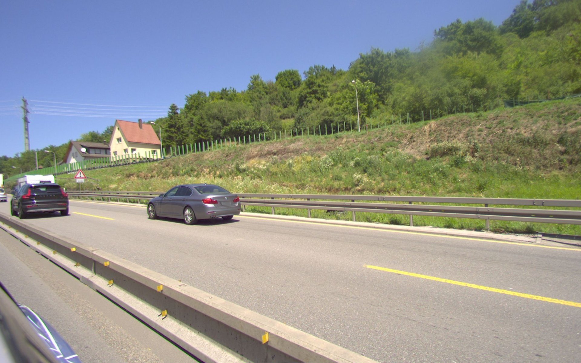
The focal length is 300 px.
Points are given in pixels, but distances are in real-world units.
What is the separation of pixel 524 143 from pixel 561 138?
5.17ft

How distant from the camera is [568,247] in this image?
620cm

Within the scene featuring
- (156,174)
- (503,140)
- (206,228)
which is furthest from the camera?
(156,174)

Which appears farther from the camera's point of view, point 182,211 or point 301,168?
point 301,168

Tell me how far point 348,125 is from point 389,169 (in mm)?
22131

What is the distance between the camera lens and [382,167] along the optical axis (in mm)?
19751

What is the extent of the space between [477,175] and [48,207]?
69.3 ft

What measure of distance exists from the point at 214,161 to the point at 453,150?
68.7ft

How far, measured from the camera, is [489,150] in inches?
707

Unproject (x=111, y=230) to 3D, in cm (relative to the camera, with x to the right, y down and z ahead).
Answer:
(-577, 161, 1001)

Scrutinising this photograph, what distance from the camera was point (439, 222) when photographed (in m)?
10.0

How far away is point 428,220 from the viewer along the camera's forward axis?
35.4 feet

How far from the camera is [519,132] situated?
711 inches

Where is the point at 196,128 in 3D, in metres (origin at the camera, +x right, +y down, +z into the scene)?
(-18.88, -10.71, 63.67)

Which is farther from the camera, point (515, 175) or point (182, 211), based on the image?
point (515, 175)

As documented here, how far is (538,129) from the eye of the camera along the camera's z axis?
18.0 m

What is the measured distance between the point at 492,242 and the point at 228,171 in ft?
78.3

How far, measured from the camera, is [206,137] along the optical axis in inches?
2533

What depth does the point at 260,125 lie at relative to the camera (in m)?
43.5

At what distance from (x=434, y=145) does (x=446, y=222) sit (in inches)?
410

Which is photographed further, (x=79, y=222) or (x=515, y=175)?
(x=515, y=175)

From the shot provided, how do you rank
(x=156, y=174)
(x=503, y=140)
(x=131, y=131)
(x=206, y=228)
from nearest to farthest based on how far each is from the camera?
(x=206, y=228) < (x=503, y=140) < (x=156, y=174) < (x=131, y=131)

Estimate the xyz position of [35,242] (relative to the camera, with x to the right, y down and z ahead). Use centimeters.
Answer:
(-593, 143, 716)
